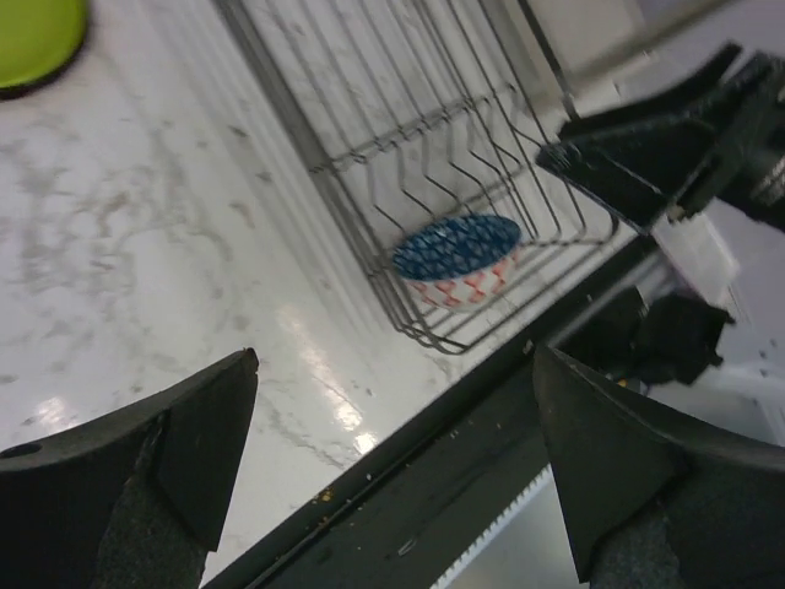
Input: If something struck the lime green plate located at (x=42, y=31) on its right as seen in the photo, would the lime green plate located at (x=42, y=31) move toward the middle or the edge of the frame?
Output: the edge
Input: Where would you grab the lime green plate located at (x=42, y=31), its left or right side, to pull it out toward the nearest side edge of the image?
Output: left
